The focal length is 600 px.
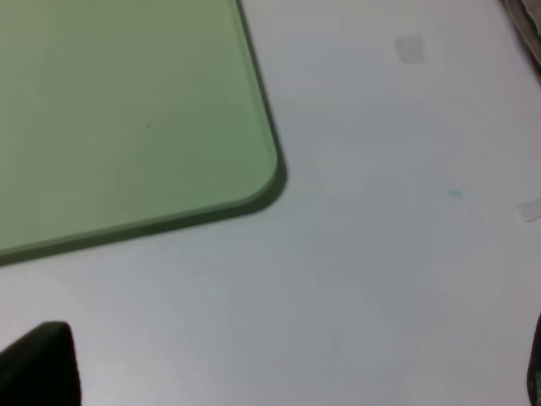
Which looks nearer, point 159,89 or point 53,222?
point 53,222

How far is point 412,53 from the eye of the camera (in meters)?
0.463

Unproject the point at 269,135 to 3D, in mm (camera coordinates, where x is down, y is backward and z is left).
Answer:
(-47, -417, 1)

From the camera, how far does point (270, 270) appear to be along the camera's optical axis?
0.377 meters

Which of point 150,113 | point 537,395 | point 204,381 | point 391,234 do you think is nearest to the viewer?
point 537,395

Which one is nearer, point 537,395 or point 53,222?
point 537,395

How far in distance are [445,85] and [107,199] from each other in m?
0.257

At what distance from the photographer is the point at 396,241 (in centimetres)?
38.3

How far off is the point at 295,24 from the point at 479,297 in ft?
0.846

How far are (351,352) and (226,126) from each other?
0.180 metres

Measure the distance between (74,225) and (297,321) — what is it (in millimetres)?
158

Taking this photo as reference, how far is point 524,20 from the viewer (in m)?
0.441

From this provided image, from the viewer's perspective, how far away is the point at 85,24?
481 mm

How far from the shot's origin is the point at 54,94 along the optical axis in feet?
1.466

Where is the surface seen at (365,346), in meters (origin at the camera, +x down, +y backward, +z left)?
(0.083, -0.350, -0.056)

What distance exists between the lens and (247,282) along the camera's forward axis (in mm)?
374

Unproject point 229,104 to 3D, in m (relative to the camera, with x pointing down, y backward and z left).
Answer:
(-0.072, -0.438, 0.030)

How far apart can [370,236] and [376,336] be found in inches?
2.58

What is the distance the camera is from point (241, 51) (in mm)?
462

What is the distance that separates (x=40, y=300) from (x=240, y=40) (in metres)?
0.239

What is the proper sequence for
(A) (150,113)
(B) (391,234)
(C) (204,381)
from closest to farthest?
1. (C) (204,381)
2. (B) (391,234)
3. (A) (150,113)

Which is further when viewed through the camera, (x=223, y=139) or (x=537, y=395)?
(x=223, y=139)

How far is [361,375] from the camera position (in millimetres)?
342
